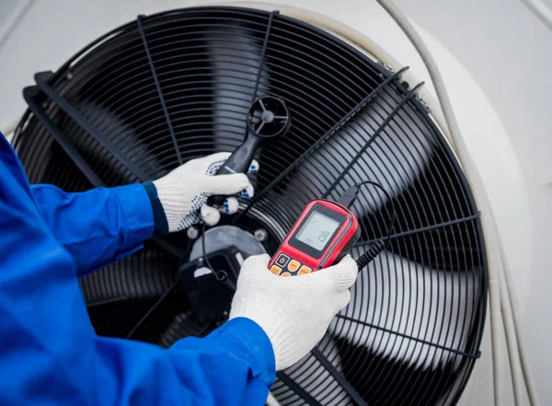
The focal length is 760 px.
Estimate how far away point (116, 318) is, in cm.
129.7
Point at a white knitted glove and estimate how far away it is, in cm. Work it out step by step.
Location: (292, 304)
Endpoints: (230, 313), (350, 295)
Size in pixels = sqrt((350 - 230)^2 + (313 - 295)^2) = 121 px
Actual size ≈ 16.6 cm
Distance from the camera = focal length * actual size / size in pixels = 760 * 16.6 / 121 = 104.3 cm
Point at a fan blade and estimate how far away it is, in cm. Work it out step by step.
Location: (362, 158)
Endpoints: (274, 204), (425, 127)
Size in pixels = sqrt((425 - 274)^2 + (204 - 127)^2) = 169 px
Actual size ≈ 26.8 cm
Distance from the camera = focal length * actual size / size in pixels = 760 * 26.8 / 169 = 120.5 cm
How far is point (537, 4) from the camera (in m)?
1.162
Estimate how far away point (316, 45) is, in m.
1.205
